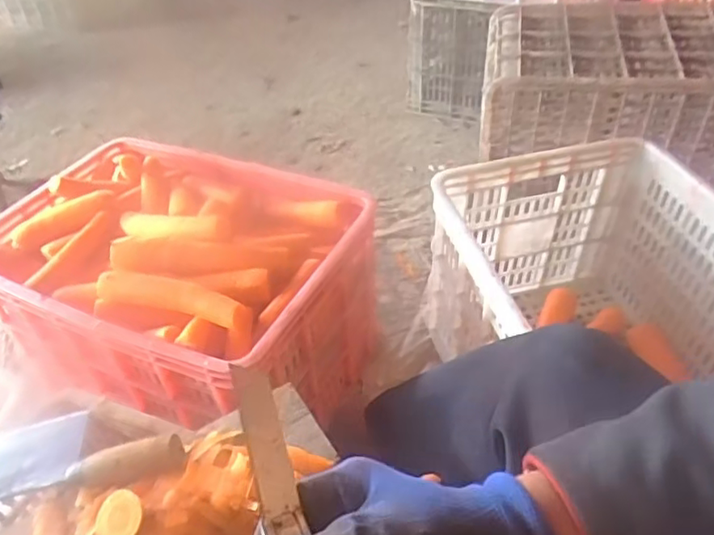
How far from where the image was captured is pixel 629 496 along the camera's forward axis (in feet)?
0.94

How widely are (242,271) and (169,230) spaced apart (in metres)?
0.13

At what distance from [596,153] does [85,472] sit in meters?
0.79

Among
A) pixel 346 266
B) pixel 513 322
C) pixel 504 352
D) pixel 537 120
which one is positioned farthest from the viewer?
pixel 537 120

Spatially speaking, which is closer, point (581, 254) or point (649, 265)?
point (649, 265)

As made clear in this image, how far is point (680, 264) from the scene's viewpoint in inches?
34.18

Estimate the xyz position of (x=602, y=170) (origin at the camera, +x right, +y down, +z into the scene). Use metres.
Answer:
(0.371, -0.148, 0.906)

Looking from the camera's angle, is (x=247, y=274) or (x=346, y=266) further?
(x=346, y=266)

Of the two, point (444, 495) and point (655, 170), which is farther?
point (655, 170)

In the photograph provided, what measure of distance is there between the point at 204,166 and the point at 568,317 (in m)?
0.65

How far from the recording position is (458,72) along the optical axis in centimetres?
152.0

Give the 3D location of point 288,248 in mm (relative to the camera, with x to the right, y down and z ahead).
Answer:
(-92, -25, 784)

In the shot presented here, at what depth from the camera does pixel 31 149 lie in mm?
1589

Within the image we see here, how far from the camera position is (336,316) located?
825 millimetres

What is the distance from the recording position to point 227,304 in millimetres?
668

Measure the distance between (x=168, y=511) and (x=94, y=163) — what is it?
650 mm

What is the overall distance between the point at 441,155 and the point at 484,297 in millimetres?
787

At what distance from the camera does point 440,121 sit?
4.938 feet

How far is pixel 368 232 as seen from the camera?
0.80m

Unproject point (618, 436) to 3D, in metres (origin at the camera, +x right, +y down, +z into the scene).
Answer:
(0.139, 0.089, 0.317)

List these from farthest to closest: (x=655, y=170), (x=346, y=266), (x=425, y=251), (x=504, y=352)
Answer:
(x=425, y=251) → (x=655, y=170) → (x=346, y=266) → (x=504, y=352)

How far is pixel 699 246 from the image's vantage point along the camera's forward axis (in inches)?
32.66

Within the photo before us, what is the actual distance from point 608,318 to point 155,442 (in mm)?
765
